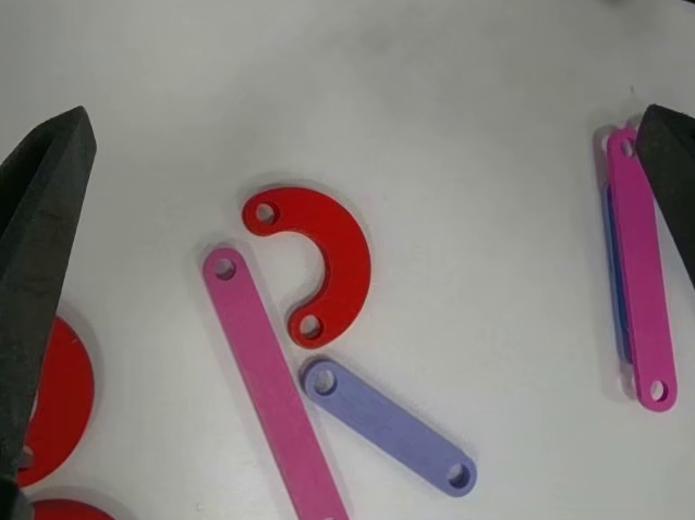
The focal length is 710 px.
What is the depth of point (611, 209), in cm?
33.1
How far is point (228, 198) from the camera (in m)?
0.297
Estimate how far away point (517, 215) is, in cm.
32.6
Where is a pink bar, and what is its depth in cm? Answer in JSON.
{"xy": [634, 208], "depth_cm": 32.8}
